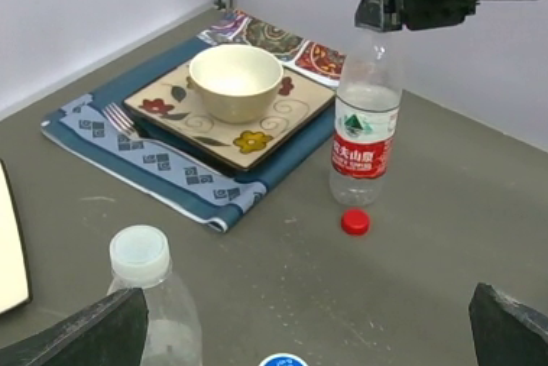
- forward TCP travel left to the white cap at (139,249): 11 centimetres
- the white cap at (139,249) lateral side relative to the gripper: left
